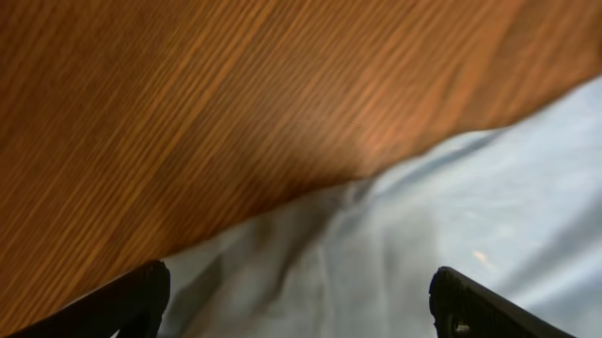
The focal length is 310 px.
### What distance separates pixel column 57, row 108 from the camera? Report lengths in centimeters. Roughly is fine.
Approximately 17 centimeters.

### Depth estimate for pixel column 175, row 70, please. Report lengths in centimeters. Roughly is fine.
17 centimeters.

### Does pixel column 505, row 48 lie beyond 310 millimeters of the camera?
No

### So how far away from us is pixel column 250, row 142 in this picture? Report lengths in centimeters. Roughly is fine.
It's roughly 17 centimeters from the lens.

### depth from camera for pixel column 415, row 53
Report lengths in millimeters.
161 millimeters.

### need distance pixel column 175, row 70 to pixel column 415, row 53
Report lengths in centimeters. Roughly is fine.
Somewhere around 13 centimeters.

